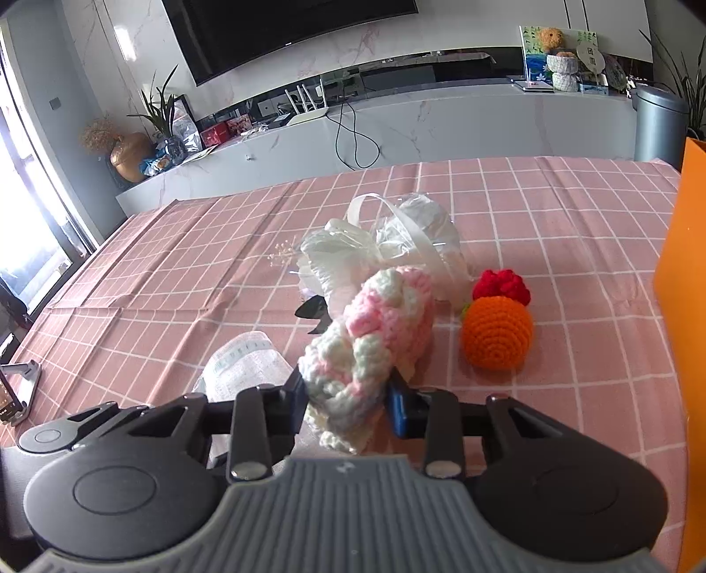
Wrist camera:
<question>nearer the camera? point (236, 110) or point (437, 63)
(a) point (236, 110)
(b) point (437, 63)</question>
<answer>b</answer>
<question>From where this photo was taken, how far away is point (134, 329)?
(a) 15.3 cm
(b) 31.6 cm</question>
<answer>b</answer>
<question>Measure how far point (522, 104) and point (362, 351) are from each other.
(a) 137.0 cm
(b) 63.5 cm</question>
<answer>a</answer>
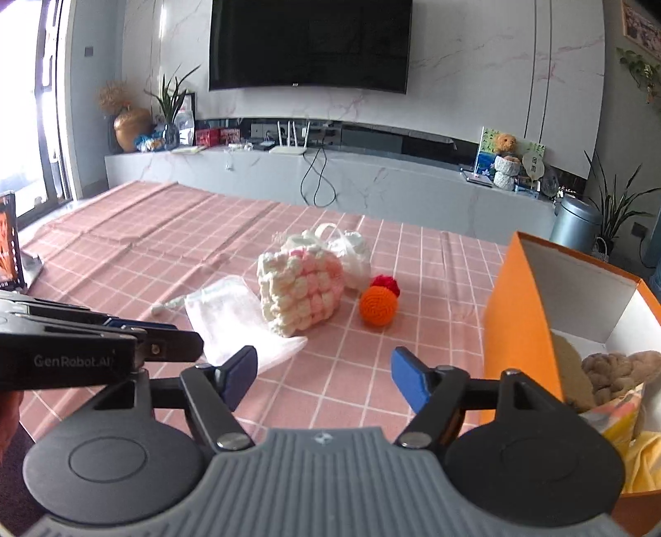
<question>nearer the camera? point (559, 141) or point (333, 378)
(a) point (333, 378)
(b) point (559, 141)</question>
<answer>a</answer>
<question>From where this photo was taken, how far away is point (124, 276)?
(a) 18.9 cm
(b) 54.2 cm
(c) 38.2 cm
(d) 26.8 cm</question>
<answer>c</answer>
<question>Measure how far point (495, 167) and point (351, 160) are from each other.
(a) 8.8 cm
(b) 37.5 cm
(c) 18.1 cm
(d) 77.4 cm</question>
<answer>d</answer>
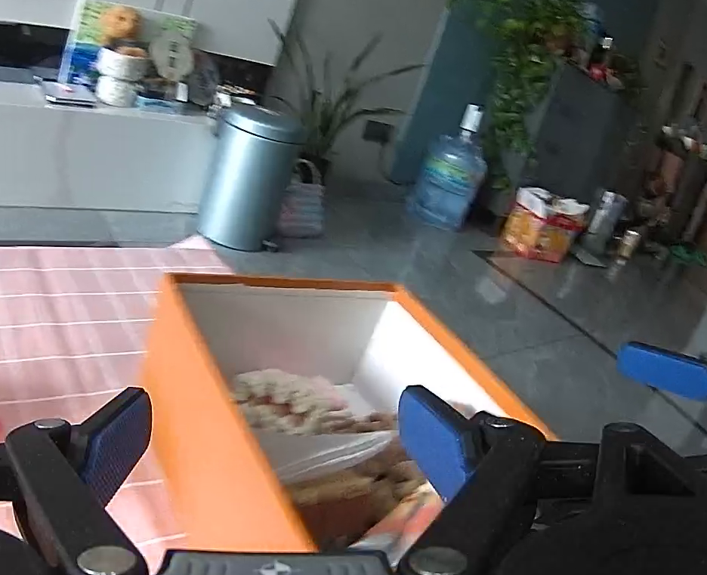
<question>nearer the camera? point (606, 13) or point (50, 75)
(a) point (606, 13)
(b) point (50, 75)</question>
<answer>b</answer>
<question>From where this photo was taken, how far away is point (207, 295)?
(a) 106.8 cm
(b) 38.1 cm
(c) 63.8 cm
(d) 22.8 cm</question>
<answer>b</answer>
<question>Measure how far point (207, 295) and point (50, 75) are from each other.
(a) 314.9 cm
(b) 149.4 cm</question>
<answer>b</answer>
